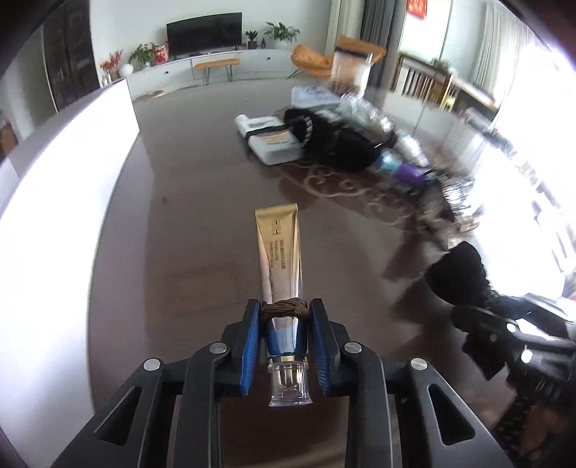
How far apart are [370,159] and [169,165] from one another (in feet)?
0.664

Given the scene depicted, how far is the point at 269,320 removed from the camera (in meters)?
0.100

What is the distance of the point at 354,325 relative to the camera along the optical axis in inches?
4.80

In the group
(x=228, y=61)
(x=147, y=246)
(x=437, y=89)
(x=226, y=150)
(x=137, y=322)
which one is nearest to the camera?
(x=137, y=322)

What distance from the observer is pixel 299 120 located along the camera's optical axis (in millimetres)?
196

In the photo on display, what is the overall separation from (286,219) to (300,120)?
0.136 m

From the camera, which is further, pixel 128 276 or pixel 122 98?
pixel 122 98

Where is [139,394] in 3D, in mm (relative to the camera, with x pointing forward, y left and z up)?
(48, 46, -48)

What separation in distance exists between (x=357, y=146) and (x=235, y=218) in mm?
125

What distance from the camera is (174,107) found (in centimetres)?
31.1

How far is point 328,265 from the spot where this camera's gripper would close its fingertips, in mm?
40

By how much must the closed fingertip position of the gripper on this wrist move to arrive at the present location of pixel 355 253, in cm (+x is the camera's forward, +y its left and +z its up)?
(2.1, -5.1, 3.0)

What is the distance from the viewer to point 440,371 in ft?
0.334

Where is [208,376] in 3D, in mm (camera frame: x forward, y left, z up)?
(58, 23, -41)

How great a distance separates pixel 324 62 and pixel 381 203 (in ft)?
6.779

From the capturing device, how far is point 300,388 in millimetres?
82

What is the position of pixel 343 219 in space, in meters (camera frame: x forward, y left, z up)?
(0.169, -0.048, 0.022)

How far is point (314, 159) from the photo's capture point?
0.215 meters

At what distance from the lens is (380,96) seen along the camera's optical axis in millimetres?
430

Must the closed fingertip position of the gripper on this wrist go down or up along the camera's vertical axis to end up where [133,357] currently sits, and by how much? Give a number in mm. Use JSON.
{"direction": "down", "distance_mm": 32}

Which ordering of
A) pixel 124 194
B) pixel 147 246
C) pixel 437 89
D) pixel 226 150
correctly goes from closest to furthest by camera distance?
pixel 147 246, pixel 124 194, pixel 226 150, pixel 437 89

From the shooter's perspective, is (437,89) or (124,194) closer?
(124,194)

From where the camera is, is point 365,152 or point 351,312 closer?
point 351,312

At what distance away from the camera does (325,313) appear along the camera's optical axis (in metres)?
0.096

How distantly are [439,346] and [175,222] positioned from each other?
0.216 metres

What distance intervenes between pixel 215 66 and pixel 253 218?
95.47 inches

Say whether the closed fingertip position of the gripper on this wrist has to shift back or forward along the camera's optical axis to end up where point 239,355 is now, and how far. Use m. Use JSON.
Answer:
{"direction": "back", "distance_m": 0.060}
